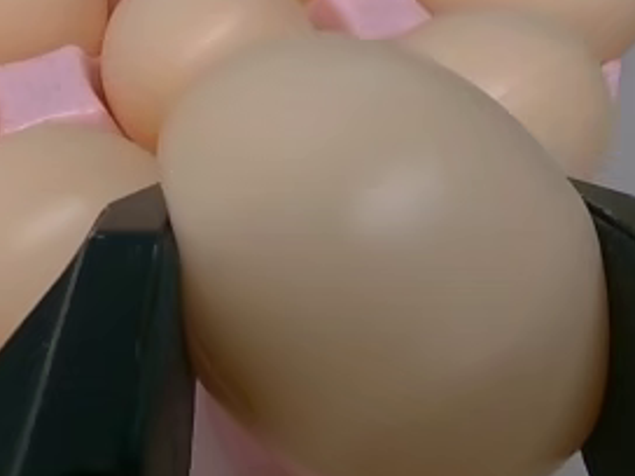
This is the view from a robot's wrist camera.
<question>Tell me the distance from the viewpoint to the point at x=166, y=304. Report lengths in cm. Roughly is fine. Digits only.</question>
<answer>8</answer>
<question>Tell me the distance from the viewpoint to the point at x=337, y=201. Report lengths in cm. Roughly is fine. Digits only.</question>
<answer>8</answer>
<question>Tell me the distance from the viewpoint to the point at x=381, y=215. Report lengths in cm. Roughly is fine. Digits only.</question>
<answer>8</answer>
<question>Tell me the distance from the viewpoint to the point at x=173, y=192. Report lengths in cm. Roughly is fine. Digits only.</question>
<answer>9</answer>
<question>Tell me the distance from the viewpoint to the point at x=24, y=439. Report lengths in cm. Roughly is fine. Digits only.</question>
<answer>7</answer>
